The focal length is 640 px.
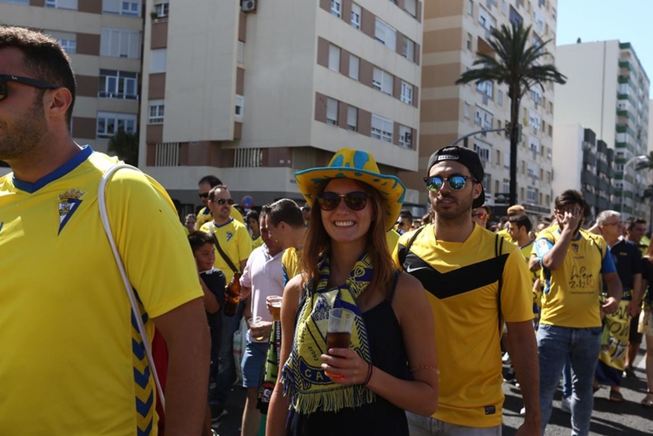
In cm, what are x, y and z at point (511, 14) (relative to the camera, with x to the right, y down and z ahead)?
(1555, -1708, 5364)

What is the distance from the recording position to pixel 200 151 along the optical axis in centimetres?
3299

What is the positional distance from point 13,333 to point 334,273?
128 centimetres

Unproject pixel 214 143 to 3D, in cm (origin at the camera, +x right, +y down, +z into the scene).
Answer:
(-583, -386, 3312)

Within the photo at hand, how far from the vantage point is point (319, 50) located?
31078mm

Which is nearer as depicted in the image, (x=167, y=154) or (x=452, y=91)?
(x=167, y=154)

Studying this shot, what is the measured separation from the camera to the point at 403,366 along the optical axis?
98.0 inches

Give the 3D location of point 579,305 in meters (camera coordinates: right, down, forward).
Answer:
(2.08, 0.72, 5.27)

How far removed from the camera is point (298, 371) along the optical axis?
7.99 feet

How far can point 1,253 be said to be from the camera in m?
1.96

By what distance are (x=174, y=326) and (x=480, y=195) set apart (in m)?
2.22

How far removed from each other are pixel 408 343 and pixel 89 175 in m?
1.32

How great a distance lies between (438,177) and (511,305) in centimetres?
77

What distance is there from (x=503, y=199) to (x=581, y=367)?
29.5 metres

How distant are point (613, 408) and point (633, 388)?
1278mm

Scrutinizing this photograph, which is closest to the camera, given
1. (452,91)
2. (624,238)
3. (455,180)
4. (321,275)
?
(321,275)

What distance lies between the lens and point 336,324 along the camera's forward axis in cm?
216

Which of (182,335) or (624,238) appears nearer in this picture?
(182,335)

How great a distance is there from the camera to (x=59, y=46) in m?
2.15

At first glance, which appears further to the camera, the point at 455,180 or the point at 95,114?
the point at 95,114

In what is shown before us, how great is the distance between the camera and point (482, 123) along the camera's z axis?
47.4 meters

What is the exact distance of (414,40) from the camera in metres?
39.8

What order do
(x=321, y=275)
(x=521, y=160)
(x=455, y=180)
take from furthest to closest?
(x=521, y=160)
(x=455, y=180)
(x=321, y=275)
